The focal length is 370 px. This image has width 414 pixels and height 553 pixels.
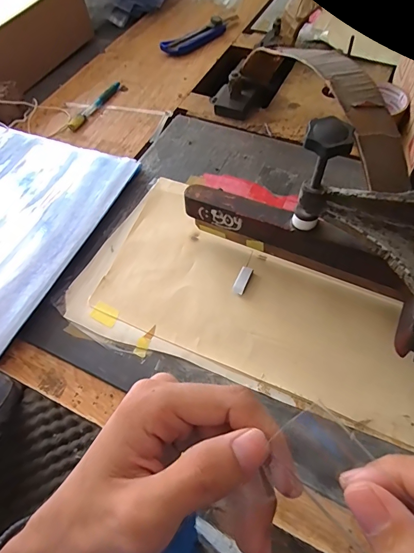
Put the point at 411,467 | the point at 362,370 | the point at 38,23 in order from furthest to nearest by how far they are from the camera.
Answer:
1. the point at 38,23
2. the point at 362,370
3. the point at 411,467

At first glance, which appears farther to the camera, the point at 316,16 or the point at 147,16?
the point at 147,16

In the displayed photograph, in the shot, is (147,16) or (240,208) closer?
(240,208)

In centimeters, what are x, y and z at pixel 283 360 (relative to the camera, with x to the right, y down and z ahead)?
(7.3, 7.9, 34.9)

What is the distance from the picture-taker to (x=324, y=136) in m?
0.260

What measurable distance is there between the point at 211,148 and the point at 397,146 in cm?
25.5

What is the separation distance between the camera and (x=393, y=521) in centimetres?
12.3

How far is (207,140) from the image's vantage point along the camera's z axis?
541 mm

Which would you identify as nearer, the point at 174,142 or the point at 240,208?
the point at 240,208

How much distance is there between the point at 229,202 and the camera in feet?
1.230

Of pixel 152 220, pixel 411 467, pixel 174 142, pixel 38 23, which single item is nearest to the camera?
pixel 411 467

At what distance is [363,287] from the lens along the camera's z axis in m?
0.370

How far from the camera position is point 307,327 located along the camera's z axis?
0.366 meters

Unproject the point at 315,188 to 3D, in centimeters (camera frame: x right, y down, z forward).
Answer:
(9.0, -7.3, 30.6)

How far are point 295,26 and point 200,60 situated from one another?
6.83 inches

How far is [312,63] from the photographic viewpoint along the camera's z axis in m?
0.402

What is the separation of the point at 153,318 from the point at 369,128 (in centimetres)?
28.2

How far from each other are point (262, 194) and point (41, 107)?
1.328 feet

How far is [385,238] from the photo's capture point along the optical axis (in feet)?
0.947

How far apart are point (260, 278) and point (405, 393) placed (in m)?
0.169

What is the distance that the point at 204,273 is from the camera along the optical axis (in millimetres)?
405

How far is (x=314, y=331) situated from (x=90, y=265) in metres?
0.257

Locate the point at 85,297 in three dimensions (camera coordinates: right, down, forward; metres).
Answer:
(-0.132, 0.023, 0.398)
